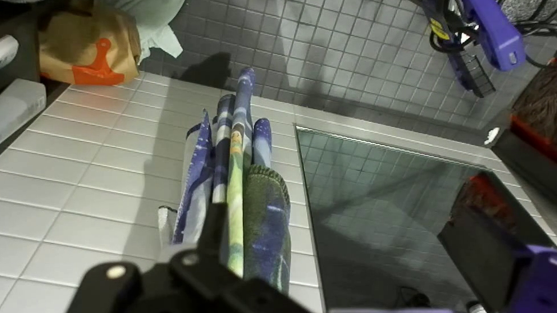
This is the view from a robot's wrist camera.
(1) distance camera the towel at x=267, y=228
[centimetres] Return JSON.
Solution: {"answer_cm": 57.7}
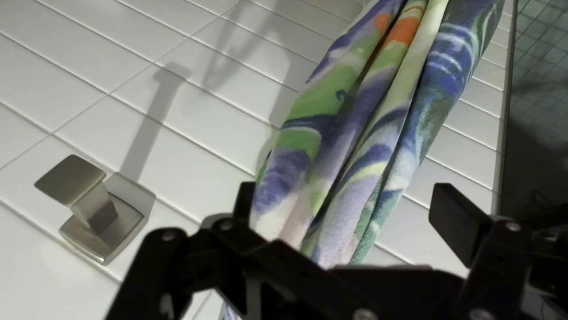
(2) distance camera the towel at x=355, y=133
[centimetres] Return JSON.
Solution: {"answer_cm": 27.1}
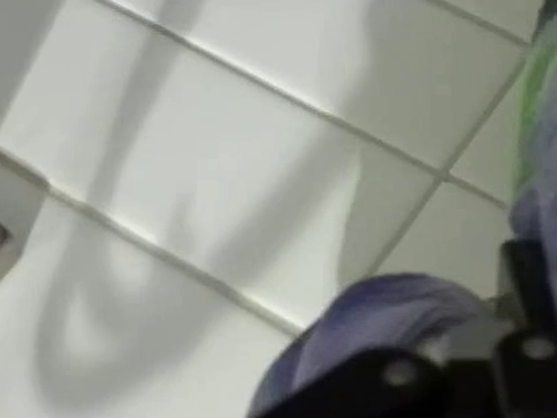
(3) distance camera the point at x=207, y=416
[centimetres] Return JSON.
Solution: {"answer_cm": 25.6}
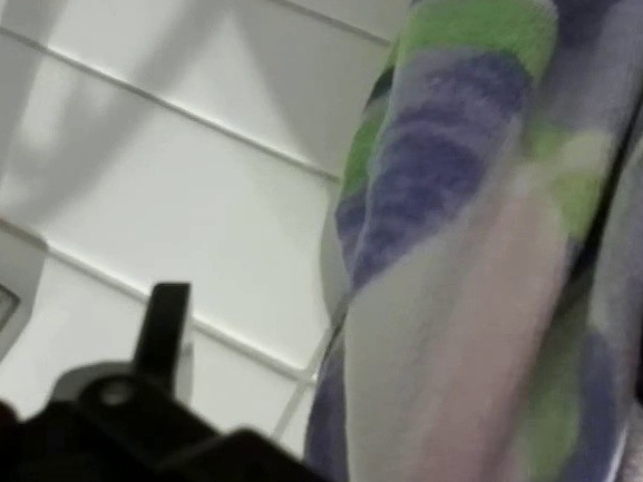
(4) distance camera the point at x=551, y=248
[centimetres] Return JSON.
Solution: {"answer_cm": 16.6}
